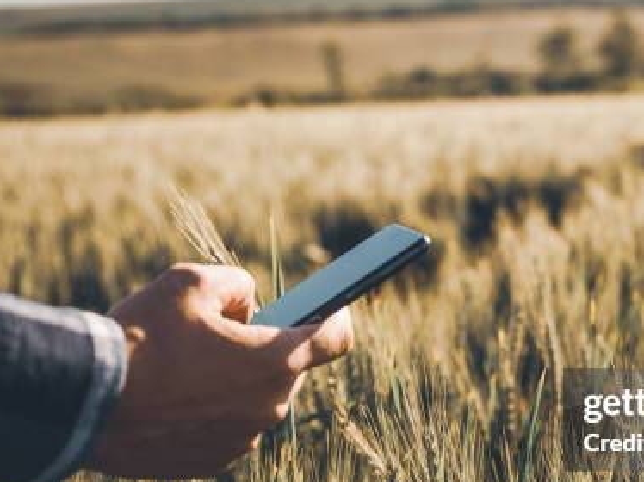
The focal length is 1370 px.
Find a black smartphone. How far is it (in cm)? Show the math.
Pixel: (345, 278)
Endpoints: (253, 324), (426, 234)
Span in the image = √((426 − 253)² + (324 − 234)²) = 195 px
True span ≈ 10.3 cm
Distance from the camera = focal length × true span ÷ span in the image = 1370 × 10.3 ÷ 195 = 72.4 cm
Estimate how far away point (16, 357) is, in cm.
62.6
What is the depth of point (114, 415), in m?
0.660
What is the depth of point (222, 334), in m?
0.663
